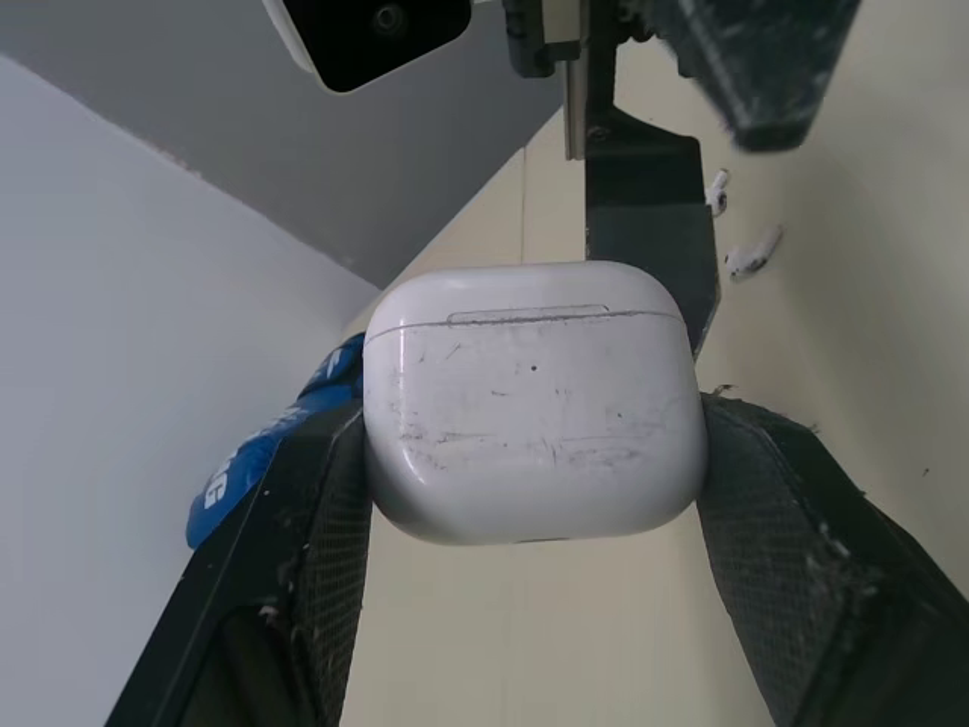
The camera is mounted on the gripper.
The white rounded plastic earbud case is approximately 0.049 meters in width.
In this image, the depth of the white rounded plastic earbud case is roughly 0.085 meters.
